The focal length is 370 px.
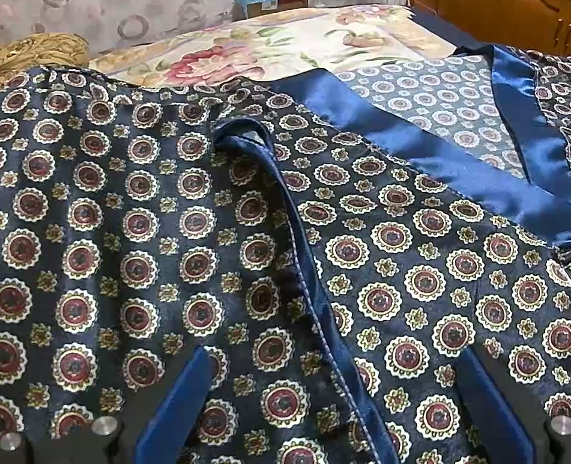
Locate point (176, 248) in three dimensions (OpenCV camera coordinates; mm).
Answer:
(-43, 6, 141)

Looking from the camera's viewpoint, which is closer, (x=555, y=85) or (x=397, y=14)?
(x=555, y=85)

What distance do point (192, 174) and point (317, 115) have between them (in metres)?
0.075

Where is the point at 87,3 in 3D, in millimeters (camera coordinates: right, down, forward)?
(-1003, -1104, 1348)

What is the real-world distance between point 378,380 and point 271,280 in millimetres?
51

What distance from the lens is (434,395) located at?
9.8 cm

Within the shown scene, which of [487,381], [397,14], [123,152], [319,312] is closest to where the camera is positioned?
[487,381]

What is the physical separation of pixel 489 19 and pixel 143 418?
1.871 meters

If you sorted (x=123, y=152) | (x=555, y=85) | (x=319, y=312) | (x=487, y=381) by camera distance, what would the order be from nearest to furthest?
(x=487, y=381)
(x=319, y=312)
(x=123, y=152)
(x=555, y=85)

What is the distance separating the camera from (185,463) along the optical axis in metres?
0.096

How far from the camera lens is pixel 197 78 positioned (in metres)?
0.881

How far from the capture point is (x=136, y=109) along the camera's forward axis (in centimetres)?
17.0

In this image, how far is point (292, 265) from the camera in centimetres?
12.6

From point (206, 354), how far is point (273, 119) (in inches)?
4.98

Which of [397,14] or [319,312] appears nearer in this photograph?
[319,312]

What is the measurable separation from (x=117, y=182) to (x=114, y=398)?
3.52 inches

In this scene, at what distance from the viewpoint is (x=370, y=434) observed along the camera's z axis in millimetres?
93

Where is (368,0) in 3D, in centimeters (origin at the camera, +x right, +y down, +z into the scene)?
(42.4, -132.1, 176.4)

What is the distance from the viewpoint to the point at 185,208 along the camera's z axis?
0.151 meters

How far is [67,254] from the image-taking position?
11.8 cm

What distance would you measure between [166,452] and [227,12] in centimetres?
198.6

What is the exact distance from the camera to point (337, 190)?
5.93 inches
